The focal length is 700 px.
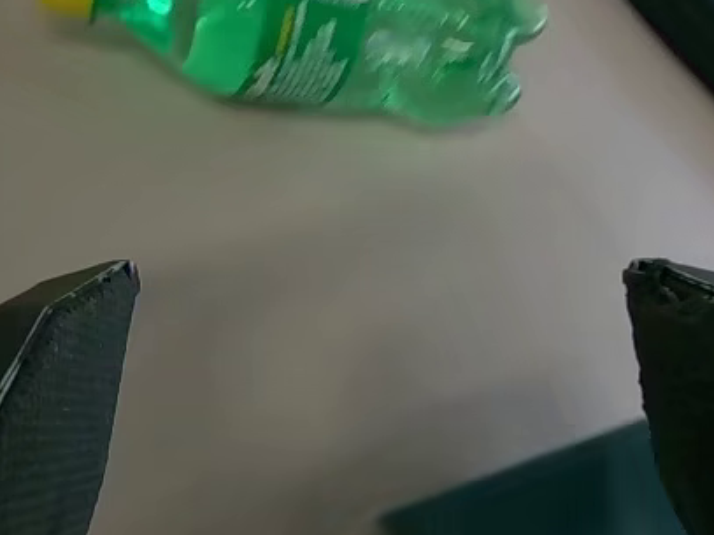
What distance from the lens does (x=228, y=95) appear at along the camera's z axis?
0.21 m

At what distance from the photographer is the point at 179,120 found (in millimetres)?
213

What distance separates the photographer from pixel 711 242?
29.8 cm

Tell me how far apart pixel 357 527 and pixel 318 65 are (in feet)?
0.42

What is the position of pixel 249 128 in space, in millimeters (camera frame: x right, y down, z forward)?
(-35, -45, 224)

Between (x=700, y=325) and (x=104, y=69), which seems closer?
(x=700, y=325)

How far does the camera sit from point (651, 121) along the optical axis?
0.33 meters

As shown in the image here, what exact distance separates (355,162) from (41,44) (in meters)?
0.11

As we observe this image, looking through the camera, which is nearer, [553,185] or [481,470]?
[481,470]

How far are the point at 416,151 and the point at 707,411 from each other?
0.18 meters

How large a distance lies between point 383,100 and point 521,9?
0.06m

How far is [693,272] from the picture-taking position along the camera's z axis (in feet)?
0.30

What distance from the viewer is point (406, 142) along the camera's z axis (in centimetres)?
25.4

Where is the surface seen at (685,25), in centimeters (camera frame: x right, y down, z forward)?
(17.3, -12.8, 37.0)

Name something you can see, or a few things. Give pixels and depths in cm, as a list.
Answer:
- green bottle [304, 9]: 19.4 cm

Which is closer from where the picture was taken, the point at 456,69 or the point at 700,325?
the point at 700,325

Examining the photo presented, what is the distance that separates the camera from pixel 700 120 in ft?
1.16

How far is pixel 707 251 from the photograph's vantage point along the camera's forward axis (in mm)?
294
